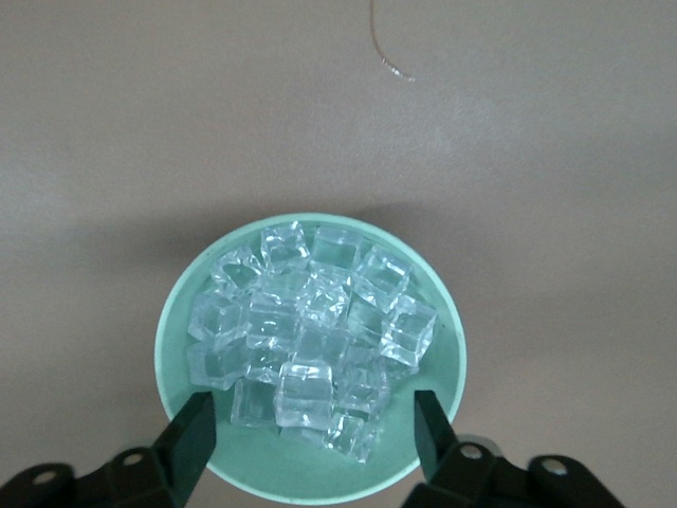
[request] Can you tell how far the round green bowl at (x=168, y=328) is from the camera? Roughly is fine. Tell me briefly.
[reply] Close to 179 millimetres.
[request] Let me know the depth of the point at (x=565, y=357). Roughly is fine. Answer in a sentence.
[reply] I'd say 232 millimetres.
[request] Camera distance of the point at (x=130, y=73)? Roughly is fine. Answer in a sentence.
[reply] It's 205 millimetres away.
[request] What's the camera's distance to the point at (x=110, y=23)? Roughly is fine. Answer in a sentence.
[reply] The camera is 201 millimetres from the point at (x=110, y=23).
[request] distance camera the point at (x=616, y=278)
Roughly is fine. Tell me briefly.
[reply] 224 millimetres from the camera.
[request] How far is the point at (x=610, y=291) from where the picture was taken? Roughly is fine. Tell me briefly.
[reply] Depth: 226 millimetres.
